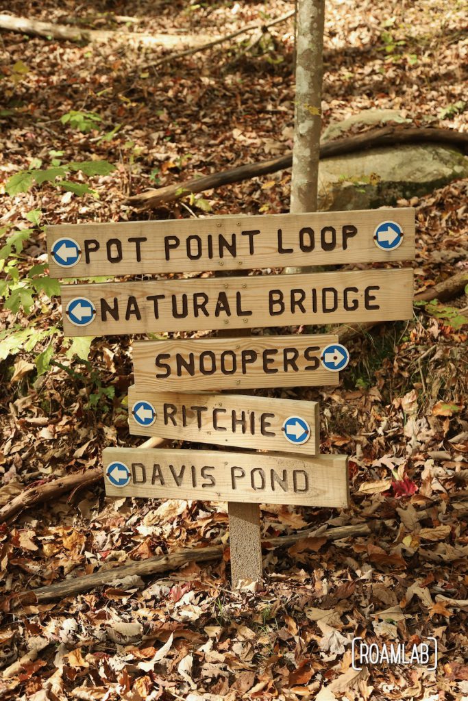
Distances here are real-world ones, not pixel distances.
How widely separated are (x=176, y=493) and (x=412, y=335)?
2335mm

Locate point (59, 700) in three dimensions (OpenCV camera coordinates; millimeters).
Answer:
(-832, 1675, 2898)

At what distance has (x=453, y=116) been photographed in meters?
7.20

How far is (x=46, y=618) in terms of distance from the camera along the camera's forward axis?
134 inches

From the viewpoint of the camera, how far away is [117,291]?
299cm

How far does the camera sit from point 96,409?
4613 mm

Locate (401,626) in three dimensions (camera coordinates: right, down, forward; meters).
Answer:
(0.86, 1.42, 3.12)

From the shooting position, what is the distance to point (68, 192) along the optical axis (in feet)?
19.6

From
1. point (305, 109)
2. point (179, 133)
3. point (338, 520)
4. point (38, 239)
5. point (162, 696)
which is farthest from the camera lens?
point (179, 133)

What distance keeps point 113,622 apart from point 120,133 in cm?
550

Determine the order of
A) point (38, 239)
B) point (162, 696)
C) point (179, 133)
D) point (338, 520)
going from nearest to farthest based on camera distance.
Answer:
point (162, 696), point (338, 520), point (38, 239), point (179, 133)

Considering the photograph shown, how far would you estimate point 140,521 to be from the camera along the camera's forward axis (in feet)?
13.6

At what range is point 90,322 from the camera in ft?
9.91

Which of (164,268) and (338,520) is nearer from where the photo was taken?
(164,268)

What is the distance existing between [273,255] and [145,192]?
3347mm

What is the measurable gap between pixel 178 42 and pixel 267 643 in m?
8.43

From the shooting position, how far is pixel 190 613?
11.0 feet

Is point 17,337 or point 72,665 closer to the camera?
point 72,665

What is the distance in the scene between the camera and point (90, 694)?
2.93 meters

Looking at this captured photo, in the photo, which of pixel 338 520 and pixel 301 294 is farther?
pixel 338 520

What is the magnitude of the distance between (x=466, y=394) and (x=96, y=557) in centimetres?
282

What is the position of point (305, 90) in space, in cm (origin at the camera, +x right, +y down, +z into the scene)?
(56, -204, 475)

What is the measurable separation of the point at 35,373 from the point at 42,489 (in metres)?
1.01
